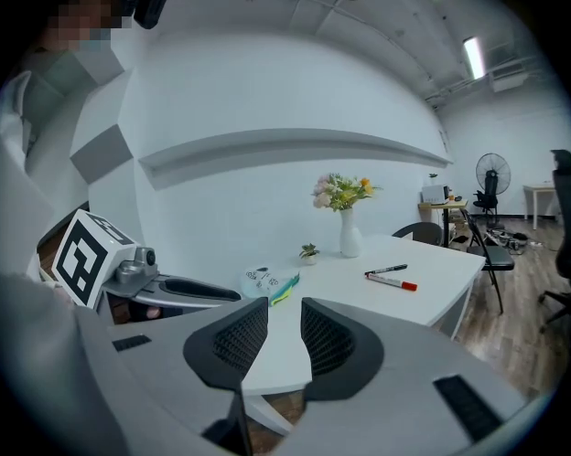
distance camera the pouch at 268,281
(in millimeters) It's 435 millimeters away.
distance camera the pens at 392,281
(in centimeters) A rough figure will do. Its depth is about 30 centimeters.
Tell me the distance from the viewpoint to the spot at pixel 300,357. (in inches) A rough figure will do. Estimated at 7 inches.
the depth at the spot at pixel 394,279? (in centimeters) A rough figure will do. It's roughly 32 centimeters from the lens.
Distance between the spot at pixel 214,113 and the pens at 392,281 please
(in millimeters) Just about 1043 millimeters.
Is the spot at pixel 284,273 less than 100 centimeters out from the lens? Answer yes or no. Yes.
